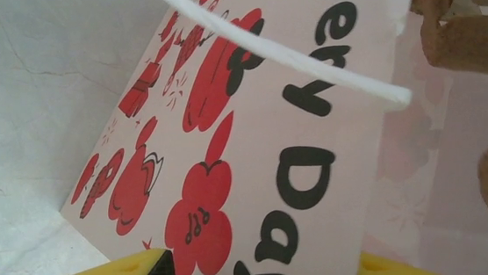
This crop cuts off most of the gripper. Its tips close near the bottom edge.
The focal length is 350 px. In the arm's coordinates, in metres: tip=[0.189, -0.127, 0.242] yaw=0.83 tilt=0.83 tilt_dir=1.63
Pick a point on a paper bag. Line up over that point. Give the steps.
Paper bag: at (233, 161)
Spot straight below the gripper: (249, 266)
Offset right in the picture ≈ 0.005 m, ignoring height (the point only appears left of the landing spot because of the viewpoint)
Offset up in the picture ≈ 0.029 m
Picture right, in the arm's axes = (cos(yaw), sin(yaw)) = (cos(0.83), sin(0.83)) = (0.675, 0.738)
Picture up, in the arm's axes = (-sin(yaw), cos(yaw)) = (-0.738, 0.675)
Move = offset right × picture right + offset up × picture up = 0.005 × (0.675, 0.738) + 0.029 × (-0.738, 0.675) = (-0.018, 0.023) m
Goal = tip + move = (0.189, -0.127) + (-0.018, 0.023) = (0.171, -0.104) m
Distance to move = √((-0.018)² + 0.023²) = 0.029 m
Lined up to begin with (within 0.02 m)? 0.029 ≥ 0.02, so no
